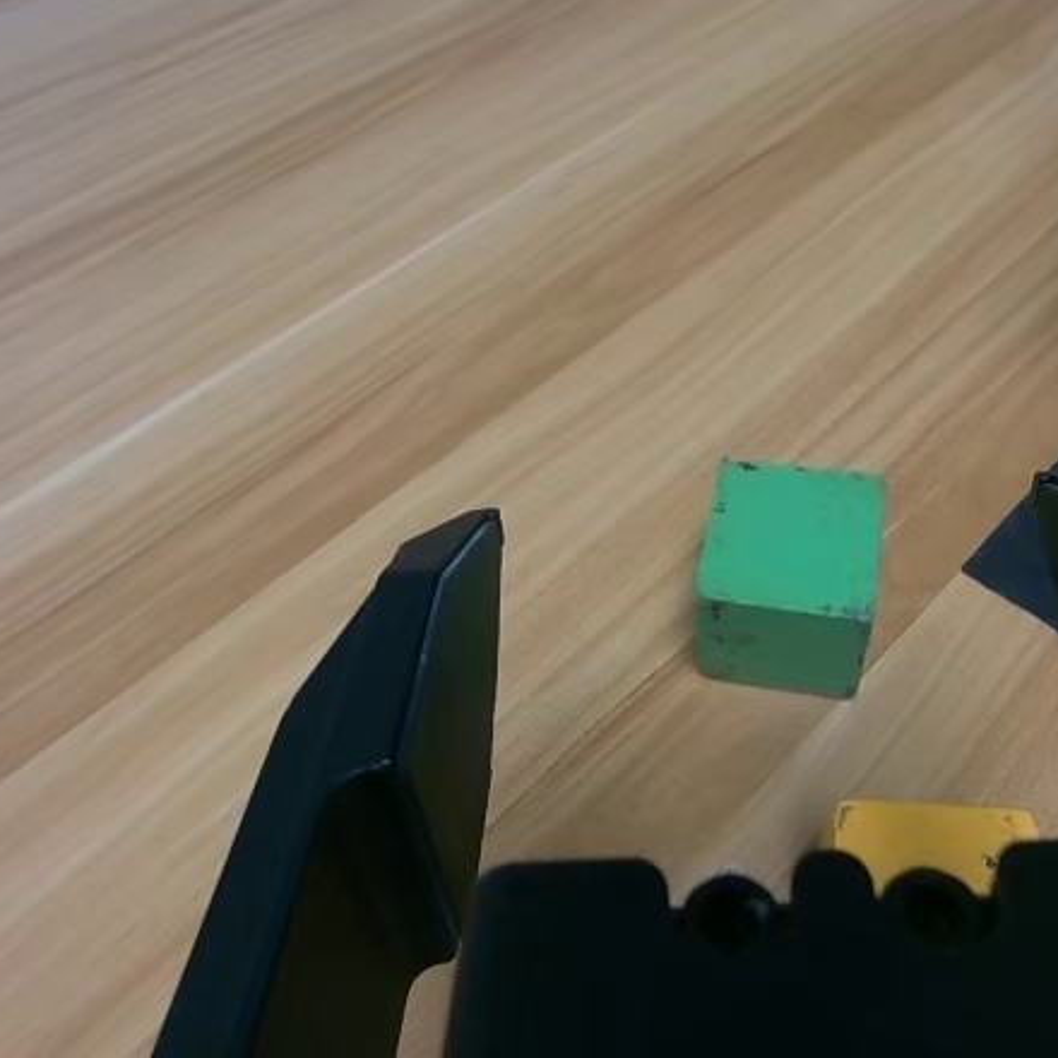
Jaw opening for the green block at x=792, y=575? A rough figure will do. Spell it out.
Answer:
four centimetres
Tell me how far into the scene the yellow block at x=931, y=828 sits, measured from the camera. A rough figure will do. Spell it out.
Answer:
eighteen centimetres
